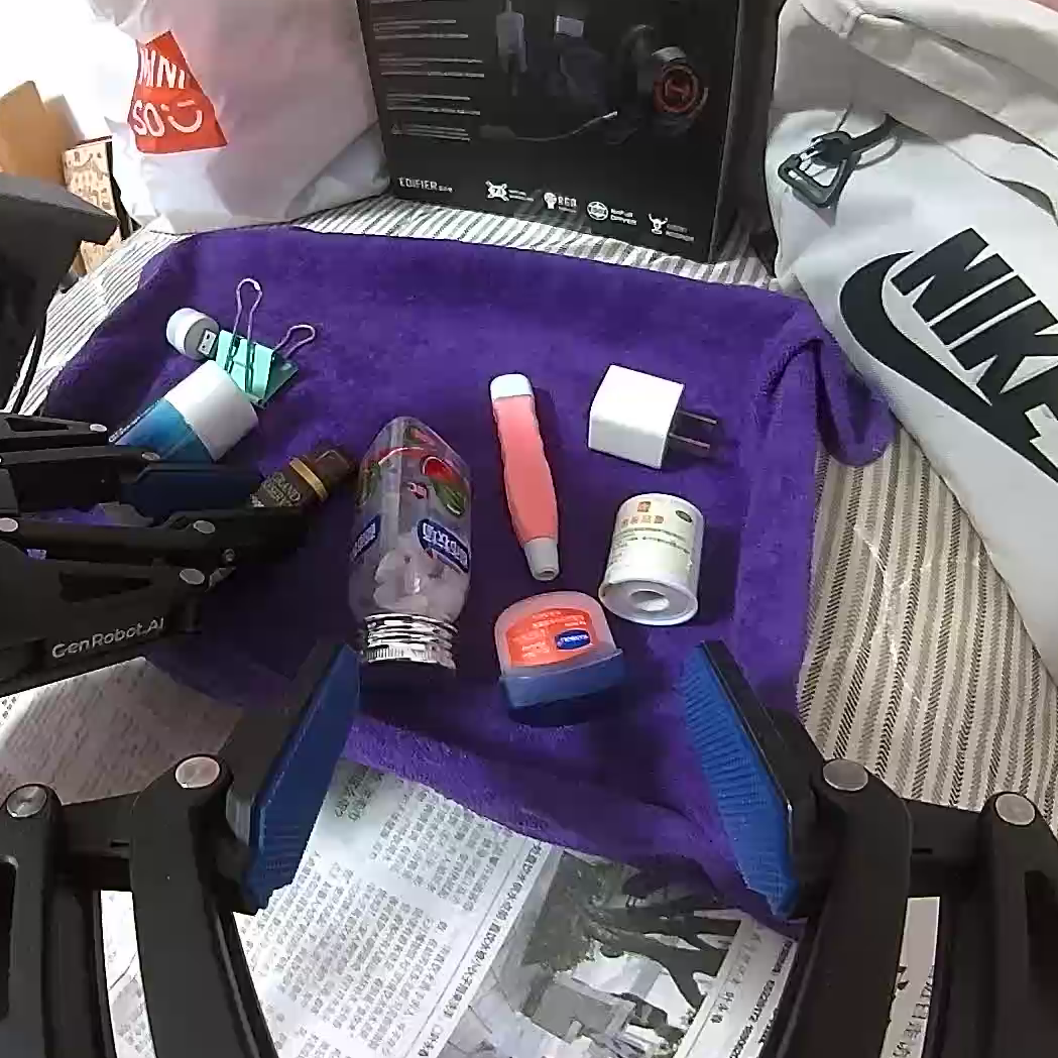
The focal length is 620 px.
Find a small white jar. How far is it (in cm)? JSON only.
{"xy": [650, 558], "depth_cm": 17.2}
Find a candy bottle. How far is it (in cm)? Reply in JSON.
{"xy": [413, 533], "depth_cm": 17.4}
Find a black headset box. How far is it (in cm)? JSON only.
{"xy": [560, 38], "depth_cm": 23.9}
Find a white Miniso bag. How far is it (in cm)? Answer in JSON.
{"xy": [186, 57], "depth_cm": 22.8}
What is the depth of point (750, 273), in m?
0.305
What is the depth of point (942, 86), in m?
0.150
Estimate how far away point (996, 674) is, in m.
0.169
